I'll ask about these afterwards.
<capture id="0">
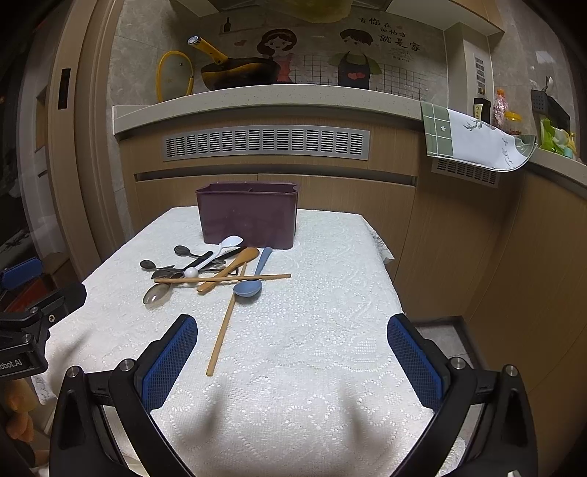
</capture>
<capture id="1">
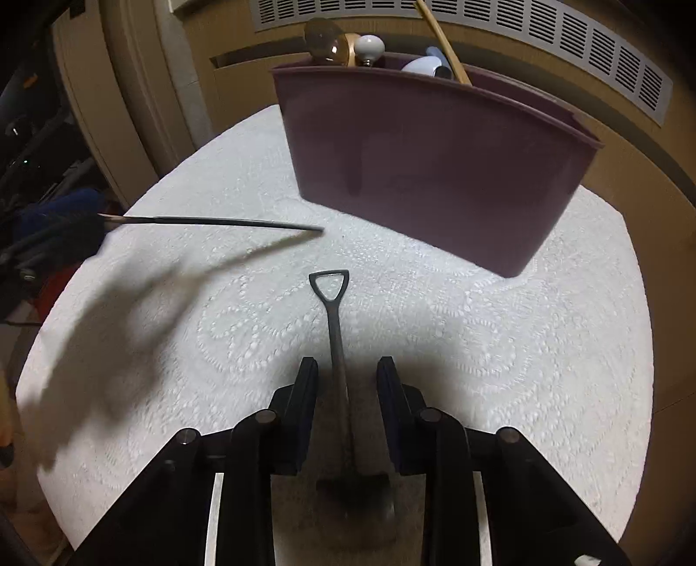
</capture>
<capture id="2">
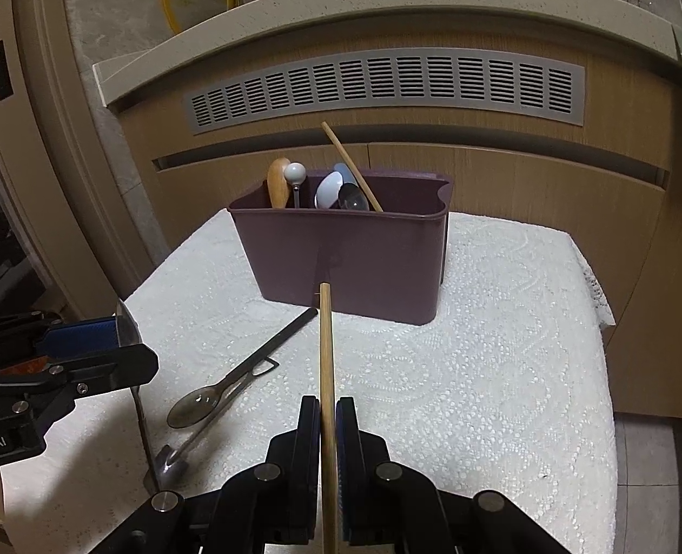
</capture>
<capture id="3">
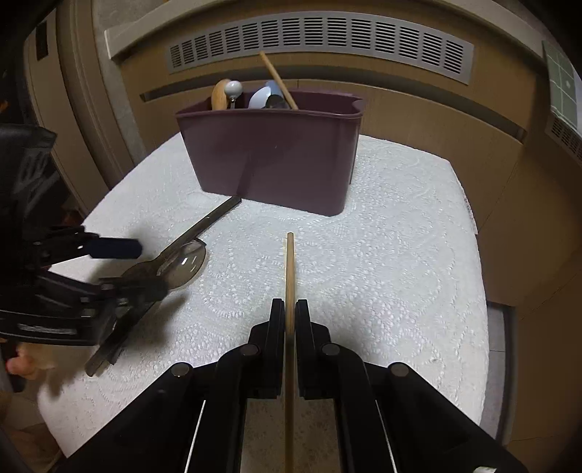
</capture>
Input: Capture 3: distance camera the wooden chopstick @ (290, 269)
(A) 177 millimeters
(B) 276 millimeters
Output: A
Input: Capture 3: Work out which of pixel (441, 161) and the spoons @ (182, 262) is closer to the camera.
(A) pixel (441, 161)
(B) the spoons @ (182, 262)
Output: B
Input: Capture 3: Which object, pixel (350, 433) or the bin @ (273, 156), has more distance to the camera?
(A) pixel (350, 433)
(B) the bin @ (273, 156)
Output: B
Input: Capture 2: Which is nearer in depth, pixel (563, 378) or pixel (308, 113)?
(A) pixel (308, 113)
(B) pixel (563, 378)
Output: B
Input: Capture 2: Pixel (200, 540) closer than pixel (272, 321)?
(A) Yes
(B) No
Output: A
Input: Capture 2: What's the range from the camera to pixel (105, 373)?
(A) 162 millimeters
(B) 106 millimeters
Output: B
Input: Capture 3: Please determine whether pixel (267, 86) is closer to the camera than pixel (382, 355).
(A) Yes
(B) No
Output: B
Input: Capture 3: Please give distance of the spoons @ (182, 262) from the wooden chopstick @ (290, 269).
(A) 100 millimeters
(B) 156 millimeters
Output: A
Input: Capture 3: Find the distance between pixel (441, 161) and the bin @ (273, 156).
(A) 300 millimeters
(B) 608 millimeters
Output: A
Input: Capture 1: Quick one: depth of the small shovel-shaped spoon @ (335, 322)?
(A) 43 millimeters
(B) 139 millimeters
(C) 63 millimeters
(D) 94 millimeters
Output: B
